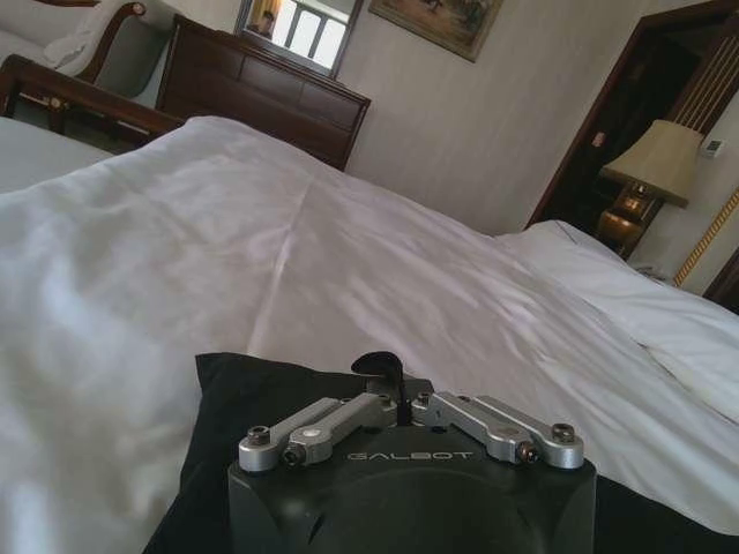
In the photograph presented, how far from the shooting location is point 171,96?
2614 mm

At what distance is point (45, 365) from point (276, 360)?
0.483 ft

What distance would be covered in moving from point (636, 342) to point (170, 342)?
0.963 m

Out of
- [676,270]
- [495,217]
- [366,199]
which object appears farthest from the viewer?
[495,217]

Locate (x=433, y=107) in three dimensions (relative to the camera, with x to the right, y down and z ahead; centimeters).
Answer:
(43.7, -124.6, 321.6)

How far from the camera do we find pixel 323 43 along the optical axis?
9.748 feet

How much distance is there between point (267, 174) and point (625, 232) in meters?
2.019

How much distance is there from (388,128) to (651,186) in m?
1.755

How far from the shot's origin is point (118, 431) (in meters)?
0.247

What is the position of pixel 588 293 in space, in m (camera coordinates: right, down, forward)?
(0.539, 0.025, 1.129)

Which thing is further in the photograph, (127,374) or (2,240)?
(2,240)

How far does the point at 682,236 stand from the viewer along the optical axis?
220.0cm

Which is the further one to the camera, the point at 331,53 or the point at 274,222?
the point at 331,53

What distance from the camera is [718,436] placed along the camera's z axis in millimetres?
622

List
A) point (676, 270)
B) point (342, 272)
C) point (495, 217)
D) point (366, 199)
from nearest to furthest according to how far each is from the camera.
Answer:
1. point (342, 272)
2. point (366, 199)
3. point (676, 270)
4. point (495, 217)

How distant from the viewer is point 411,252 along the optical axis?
0.835 m

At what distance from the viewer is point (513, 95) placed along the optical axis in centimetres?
323.7

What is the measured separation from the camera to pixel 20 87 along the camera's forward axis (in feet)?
3.997

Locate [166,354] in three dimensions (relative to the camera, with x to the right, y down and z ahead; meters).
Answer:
(-0.142, 0.049, 0.315)

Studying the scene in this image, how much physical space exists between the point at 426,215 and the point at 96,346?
3.495ft

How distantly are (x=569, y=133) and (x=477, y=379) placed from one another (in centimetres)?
342.5

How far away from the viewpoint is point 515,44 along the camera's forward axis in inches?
122.38

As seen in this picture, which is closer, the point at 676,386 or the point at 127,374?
the point at 127,374
